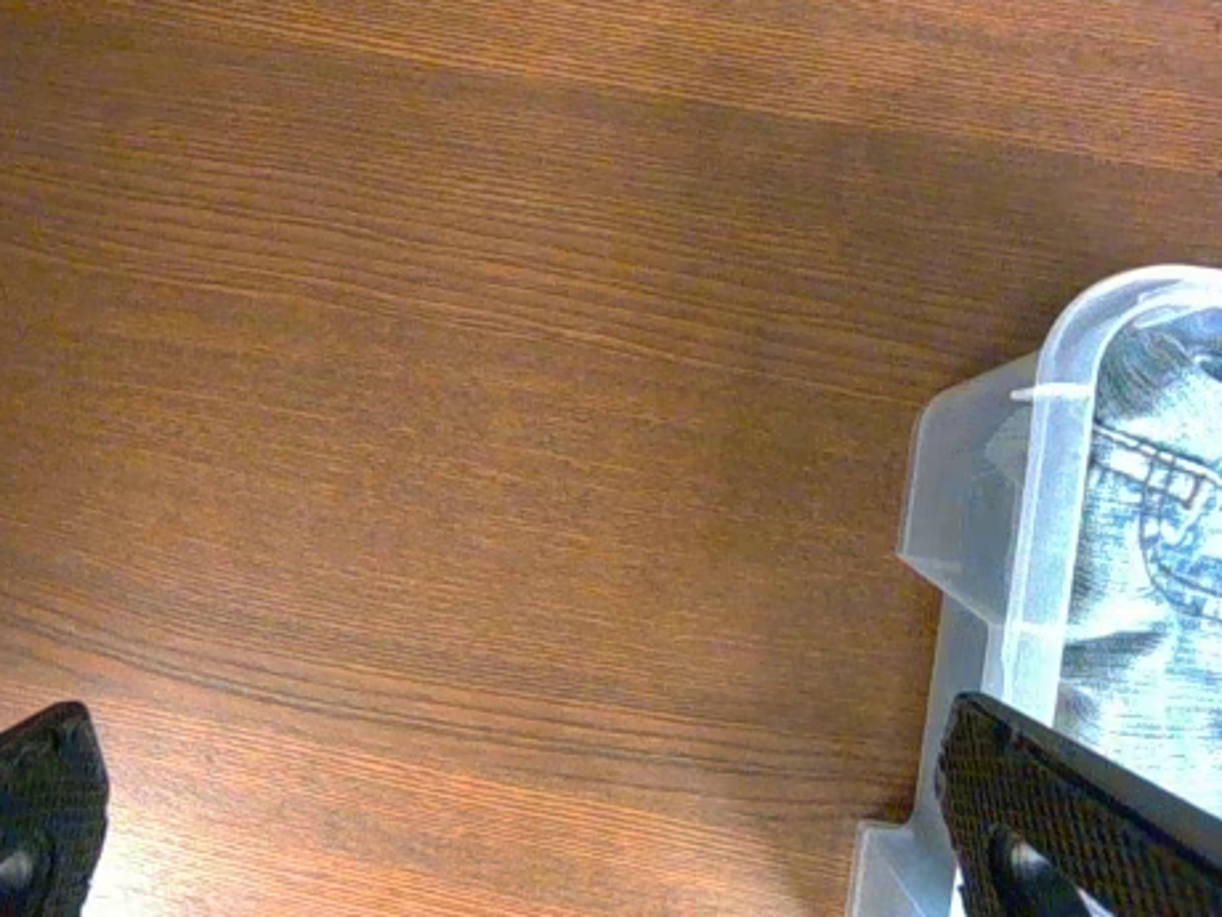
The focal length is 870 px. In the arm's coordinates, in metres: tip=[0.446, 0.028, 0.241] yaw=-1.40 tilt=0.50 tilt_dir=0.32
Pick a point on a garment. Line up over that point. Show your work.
Garment: pixel (1220, 652)
Going straight down, the gripper lands at: (572, 550)
Error right in the image ≈ 0.177 m
Error up in the image ≈ -0.015 m
Image right, in the arm's axes = (cos(yaw), sin(yaw)) = (cos(-1.40), sin(-1.40)) = (0.170, -0.985)
Image up, in the arm's axes = (-sin(yaw), cos(yaw)) = (0.985, 0.170)
Move = error right × image right + error up × image up = 0.177 × (0.170, -0.985) + (-0.015) × (0.985, 0.170) = (0.015, -0.177) m
Target = tip + move = (0.446, 0.028) + (0.015, -0.177) = (0.461, -0.149) m
Distance to move = √(0.015² + (-0.177)²) = 0.178 m
Lined up to begin with (within 0.02 m)? 0.178 ≥ 0.02, so no
